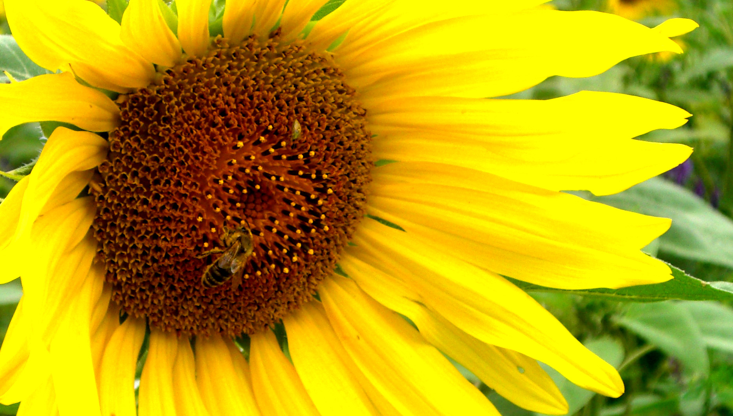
How far off is the sunflower center disc at (231, 182) from the yellow petal at (496, 53)? No need to be exact. Reply in plain English.

I'd say 6 cm.

How far off is the point at (530, 170) from the point at (98, 251)? No need to be exact. Reply in plain English.

I'd say 8 cm.

How far off is the honey bee at (229, 257) from the point at (415, 212)? No need to be exact. Reply in plain English.

I'd say 4 cm.

